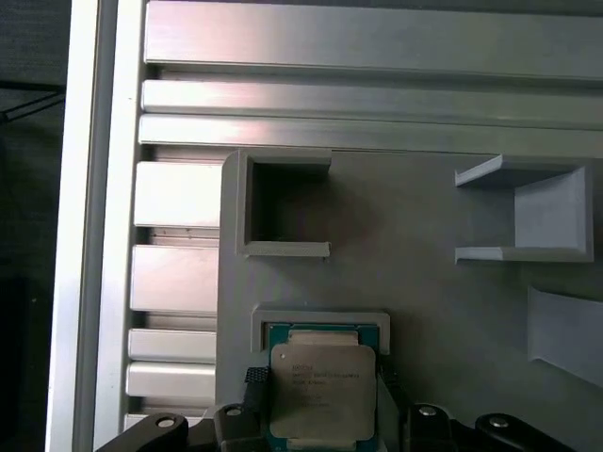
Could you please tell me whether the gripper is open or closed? Partly open, around the CPU
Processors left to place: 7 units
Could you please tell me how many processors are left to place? 7 units
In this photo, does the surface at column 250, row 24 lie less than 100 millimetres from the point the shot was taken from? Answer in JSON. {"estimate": false}
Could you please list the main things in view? Gripper fingers, a CPU, a grey fixture plate with raised brackets, metal rails
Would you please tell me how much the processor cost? I'm sorry, but I can't tell its price from a photo.
